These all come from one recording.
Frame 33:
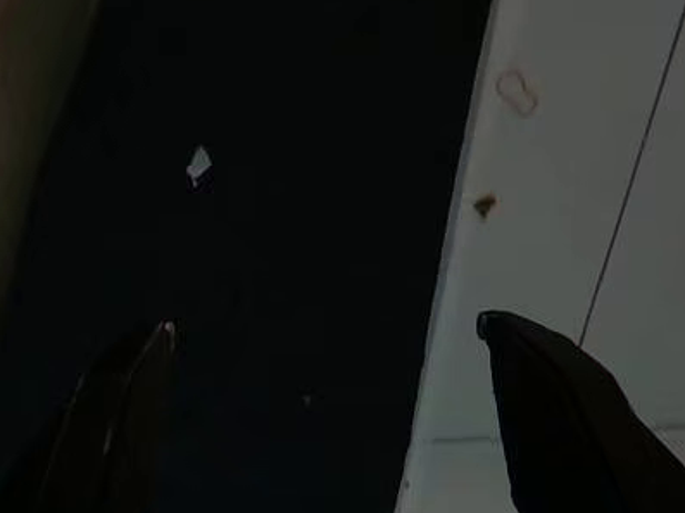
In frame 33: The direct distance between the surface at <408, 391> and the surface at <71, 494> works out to 30.0 inches.
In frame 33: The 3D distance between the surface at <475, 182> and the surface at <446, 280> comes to 4.4 inches.
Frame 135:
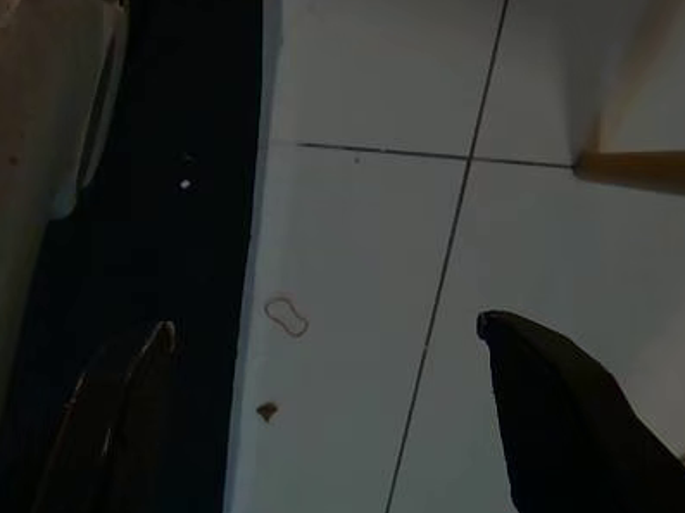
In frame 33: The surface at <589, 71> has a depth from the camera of 27.6 inches.
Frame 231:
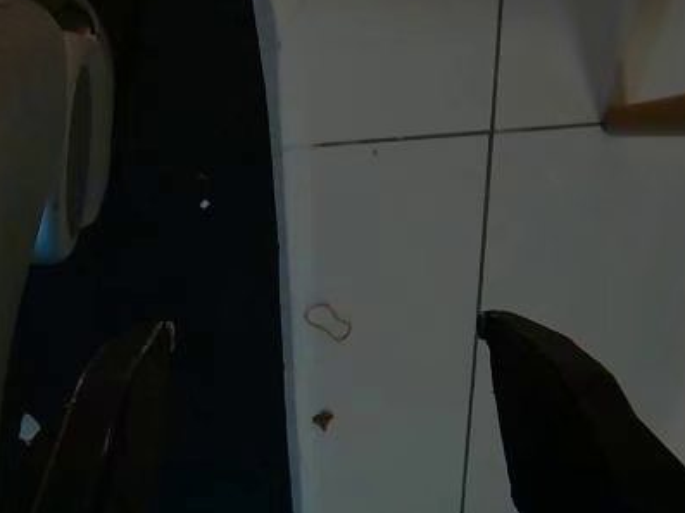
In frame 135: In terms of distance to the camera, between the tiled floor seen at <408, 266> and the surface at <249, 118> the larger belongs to the tiled floor seen at <408, 266>.
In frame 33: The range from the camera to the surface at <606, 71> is 27.8 inches.
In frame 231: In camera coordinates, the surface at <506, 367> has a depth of 4.2 inches.
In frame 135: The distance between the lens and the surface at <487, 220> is 27.4 inches.
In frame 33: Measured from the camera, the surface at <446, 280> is 30.1 inches away.
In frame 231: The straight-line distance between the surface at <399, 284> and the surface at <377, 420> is 6.3 inches.
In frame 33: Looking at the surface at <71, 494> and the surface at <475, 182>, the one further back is the surface at <475, 182>.
